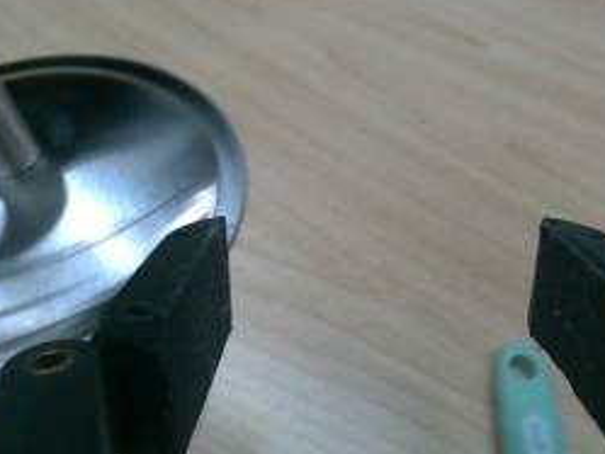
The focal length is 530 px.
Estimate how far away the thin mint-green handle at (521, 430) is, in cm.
14.0
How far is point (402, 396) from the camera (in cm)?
15.3
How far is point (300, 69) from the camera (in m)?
0.234
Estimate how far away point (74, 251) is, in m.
0.170
